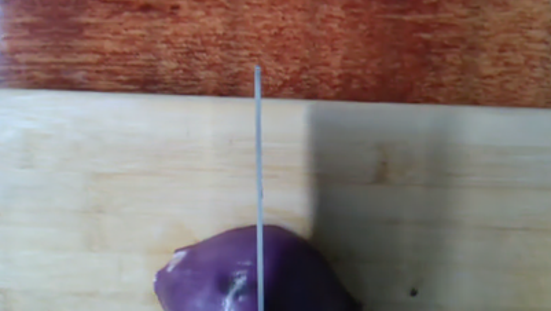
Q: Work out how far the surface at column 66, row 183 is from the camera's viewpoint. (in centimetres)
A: 30 cm
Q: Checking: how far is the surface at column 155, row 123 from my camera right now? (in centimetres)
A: 30 cm
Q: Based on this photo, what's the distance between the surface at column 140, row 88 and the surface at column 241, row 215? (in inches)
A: 3 in
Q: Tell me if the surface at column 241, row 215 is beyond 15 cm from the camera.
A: Yes
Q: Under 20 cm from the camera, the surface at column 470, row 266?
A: No
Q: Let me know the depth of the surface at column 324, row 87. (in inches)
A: 12 in
